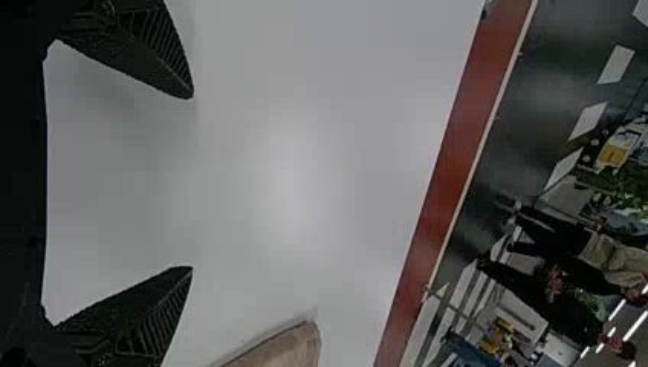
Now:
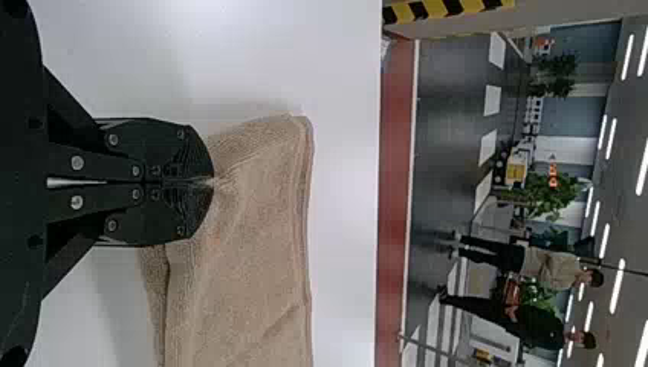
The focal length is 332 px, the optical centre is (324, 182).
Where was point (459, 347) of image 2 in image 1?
[482, 312]
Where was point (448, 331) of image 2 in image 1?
[475, 296]
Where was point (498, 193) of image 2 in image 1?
[581, 174]
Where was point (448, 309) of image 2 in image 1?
[482, 277]
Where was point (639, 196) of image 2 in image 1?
out of view
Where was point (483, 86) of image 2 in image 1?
[612, 46]
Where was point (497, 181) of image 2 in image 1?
[585, 160]
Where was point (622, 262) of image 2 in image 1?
out of view
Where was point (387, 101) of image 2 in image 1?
[482, 51]
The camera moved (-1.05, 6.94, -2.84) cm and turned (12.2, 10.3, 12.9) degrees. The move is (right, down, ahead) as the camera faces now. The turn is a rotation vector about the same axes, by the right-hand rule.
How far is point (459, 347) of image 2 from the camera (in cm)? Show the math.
Same point in image 1: (482, 312)
Lens distortion: small
Corrected for the turn = (482, 312) rotated by (-12.2, -10.3, -12.9) degrees = (458, 353)
Disparity in y = 353 − 347 = 6 px, too small to triangulate
Depth ≈ 650.6 cm
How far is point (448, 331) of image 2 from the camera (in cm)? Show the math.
Same point in image 1: (475, 296)
Lens distortion: small
Corrected for the turn = (475, 296) rotated by (-12.2, -10.3, -12.9) degrees = (447, 338)
Disparity in y = 338 − 331 = 7 px, too small to triangulate
Depth ≈ 562.1 cm
